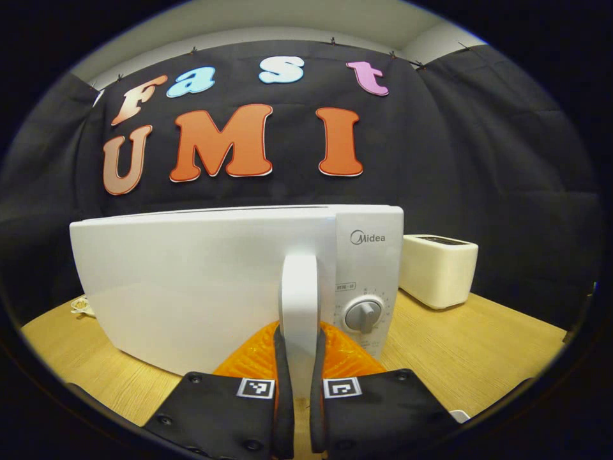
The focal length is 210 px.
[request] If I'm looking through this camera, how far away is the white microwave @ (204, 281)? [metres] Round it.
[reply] approximately 0.14 metres
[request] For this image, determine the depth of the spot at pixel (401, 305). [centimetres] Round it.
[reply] approximately 41 centimetres
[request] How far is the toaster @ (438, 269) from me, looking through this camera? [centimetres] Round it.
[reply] approximately 34 centimetres
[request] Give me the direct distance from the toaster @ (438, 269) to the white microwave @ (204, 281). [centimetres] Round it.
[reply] approximately 40 centimetres
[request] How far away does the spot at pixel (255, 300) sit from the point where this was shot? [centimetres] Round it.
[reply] approximately 14 centimetres
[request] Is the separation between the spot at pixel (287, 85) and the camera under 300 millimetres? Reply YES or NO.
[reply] NO
